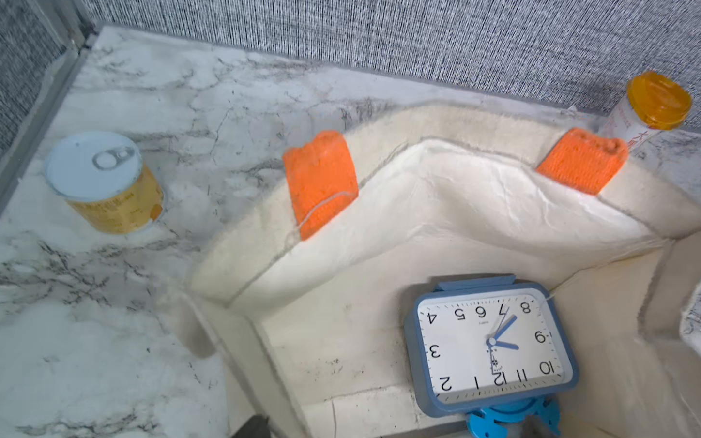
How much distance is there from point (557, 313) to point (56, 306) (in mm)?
471

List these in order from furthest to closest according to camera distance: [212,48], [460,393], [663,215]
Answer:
[212,48]
[460,393]
[663,215]

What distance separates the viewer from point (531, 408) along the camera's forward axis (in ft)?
0.896

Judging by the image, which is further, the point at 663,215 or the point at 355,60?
the point at 355,60

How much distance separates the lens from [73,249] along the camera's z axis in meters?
0.355

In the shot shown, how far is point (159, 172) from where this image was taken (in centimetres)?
40.9

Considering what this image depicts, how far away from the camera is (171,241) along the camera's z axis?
0.369 m

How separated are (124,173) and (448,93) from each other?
457 mm

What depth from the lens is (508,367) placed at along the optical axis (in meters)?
0.263

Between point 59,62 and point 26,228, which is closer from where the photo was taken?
point 26,228

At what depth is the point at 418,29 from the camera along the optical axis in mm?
522

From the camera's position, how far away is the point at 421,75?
1.893 feet

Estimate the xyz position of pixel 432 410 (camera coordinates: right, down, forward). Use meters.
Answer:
(0.067, 0.146, 0.247)

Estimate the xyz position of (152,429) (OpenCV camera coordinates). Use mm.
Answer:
(-166, 169, 286)

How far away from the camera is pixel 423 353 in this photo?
0.875ft

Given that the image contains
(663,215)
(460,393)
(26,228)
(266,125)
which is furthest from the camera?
(266,125)

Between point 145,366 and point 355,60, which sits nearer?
point 145,366

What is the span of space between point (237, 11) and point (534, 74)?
1.620 ft

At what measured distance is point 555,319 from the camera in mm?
285

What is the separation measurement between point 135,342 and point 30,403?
0.078 metres

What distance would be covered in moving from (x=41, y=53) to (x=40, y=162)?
0.198 m

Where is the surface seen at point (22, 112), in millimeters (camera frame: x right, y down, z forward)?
(-409, -122, 477)

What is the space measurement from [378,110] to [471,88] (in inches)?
7.49
